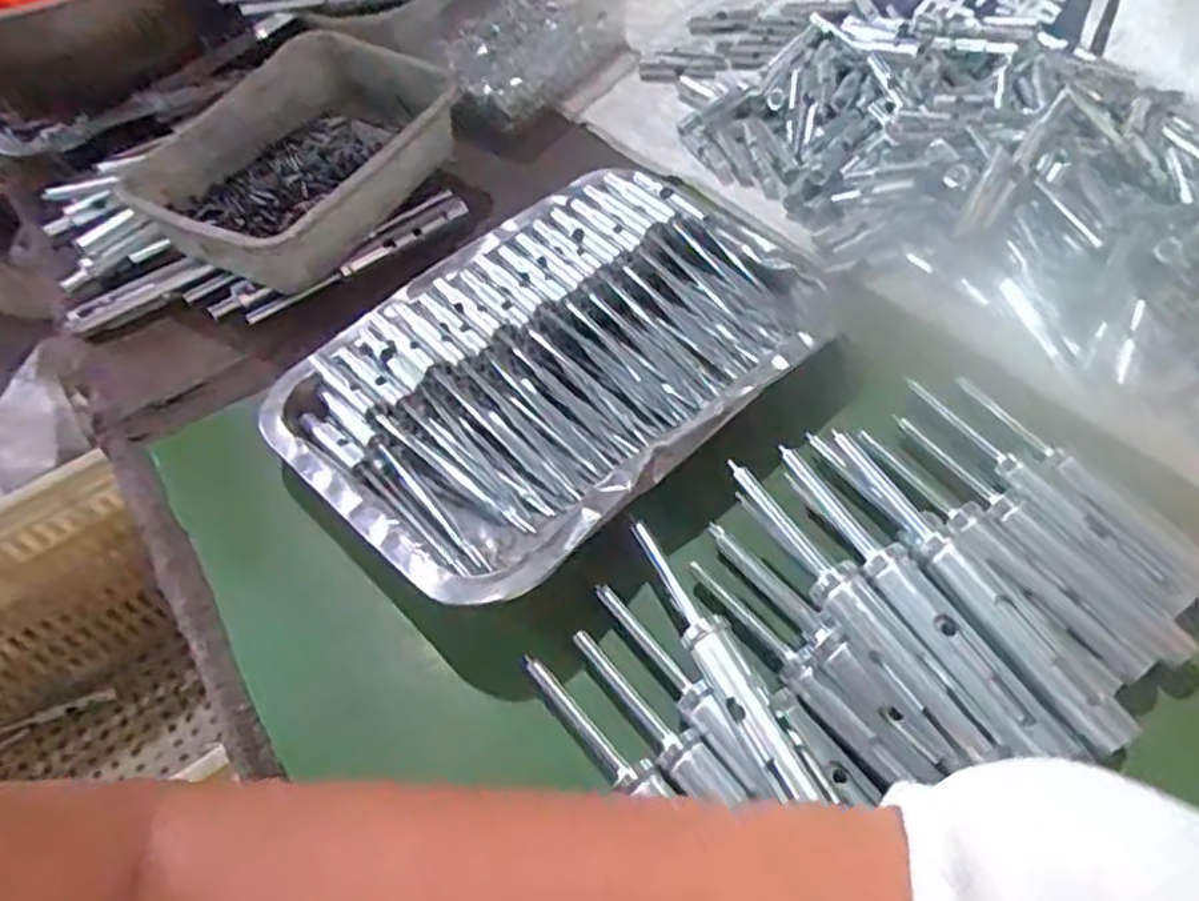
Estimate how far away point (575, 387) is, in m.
0.378
